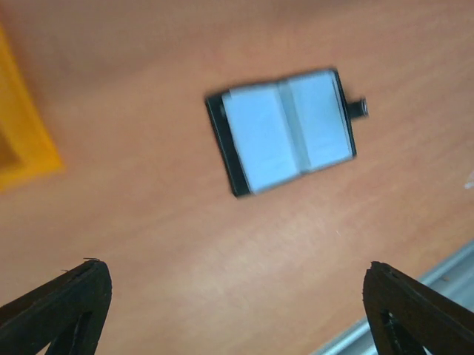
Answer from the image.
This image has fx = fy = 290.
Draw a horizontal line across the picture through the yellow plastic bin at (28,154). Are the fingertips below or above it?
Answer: In the picture, the fingertips are below the yellow plastic bin at (28,154).
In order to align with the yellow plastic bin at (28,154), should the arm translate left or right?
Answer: Looks like left.
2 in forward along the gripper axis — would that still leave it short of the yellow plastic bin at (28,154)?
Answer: Yes
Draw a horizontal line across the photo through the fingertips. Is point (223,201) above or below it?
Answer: In the photo, point (223,201) is above the fingertips.
